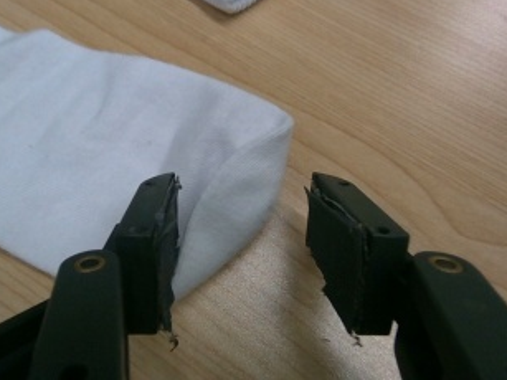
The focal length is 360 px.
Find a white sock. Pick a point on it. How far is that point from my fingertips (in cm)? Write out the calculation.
Where the fingertips would meet: at (240, 202), depth ≈ 11.2 cm
White sock: at (23, 124), depth ≈ 11.5 cm
Ahead = object depth − fingertip depth = 11.5 − 11.2 = 0.3 cm
Right of the fingertips ≈ -7.0 cm
Down from the fingertips ≈ -2.5 cm
Straight-line distance = √(ahead² + right² + down²) = √(0.3² + (-7.0)² + (-2.5)²) = 7.4 cm
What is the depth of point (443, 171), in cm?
12.5
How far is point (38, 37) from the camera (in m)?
0.14
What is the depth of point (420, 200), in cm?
12.1
